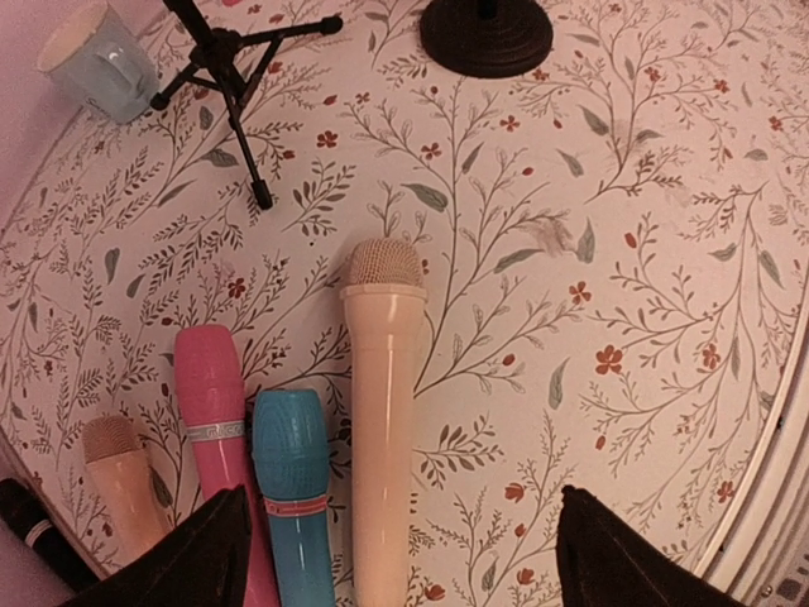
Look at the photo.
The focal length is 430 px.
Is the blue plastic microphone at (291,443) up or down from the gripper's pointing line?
Move the gripper down.
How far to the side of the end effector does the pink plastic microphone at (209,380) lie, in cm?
Just about 11.3 cm to the left.
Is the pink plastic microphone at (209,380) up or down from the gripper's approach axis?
Go down.
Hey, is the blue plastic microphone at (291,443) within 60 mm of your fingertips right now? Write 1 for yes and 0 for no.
0
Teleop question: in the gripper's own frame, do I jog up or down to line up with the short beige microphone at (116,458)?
You'd move down.
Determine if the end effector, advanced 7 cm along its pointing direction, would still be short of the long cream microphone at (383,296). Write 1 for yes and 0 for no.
1
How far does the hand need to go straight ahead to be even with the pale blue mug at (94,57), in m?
The pale blue mug at (94,57): 0.246 m.
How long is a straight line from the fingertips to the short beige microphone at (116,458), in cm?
Roughly 23.4 cm.
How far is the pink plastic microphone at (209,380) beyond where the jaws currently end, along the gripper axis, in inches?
Around 5.0 in to go.
